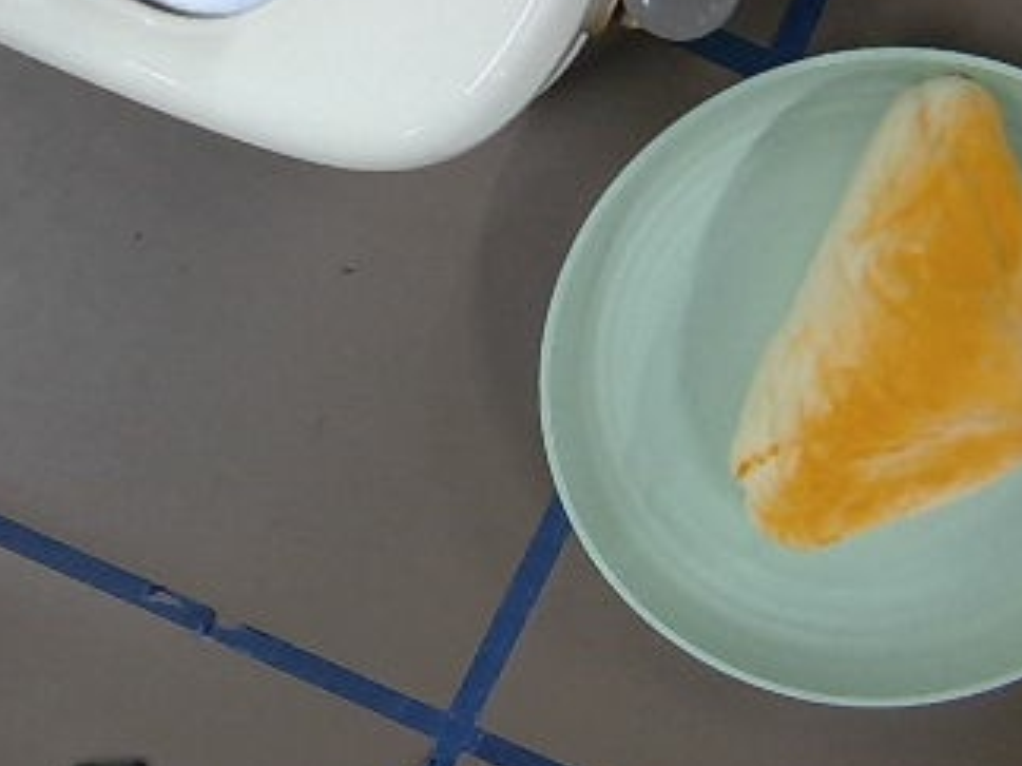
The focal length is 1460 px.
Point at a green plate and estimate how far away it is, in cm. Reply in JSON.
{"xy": [963, 599], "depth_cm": 44.9}
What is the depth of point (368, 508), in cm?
46.9
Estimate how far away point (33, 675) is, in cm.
48.9
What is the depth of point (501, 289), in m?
0.45
